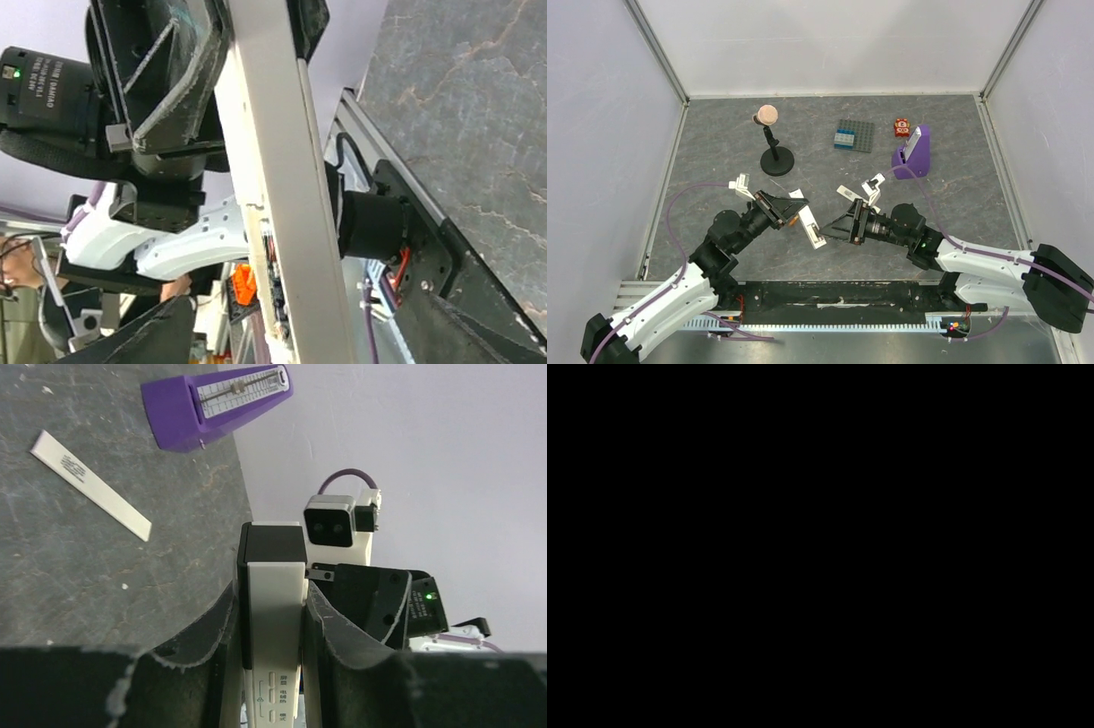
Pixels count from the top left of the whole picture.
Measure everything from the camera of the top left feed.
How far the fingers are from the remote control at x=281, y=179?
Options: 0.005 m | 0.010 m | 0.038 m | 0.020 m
0.038 m

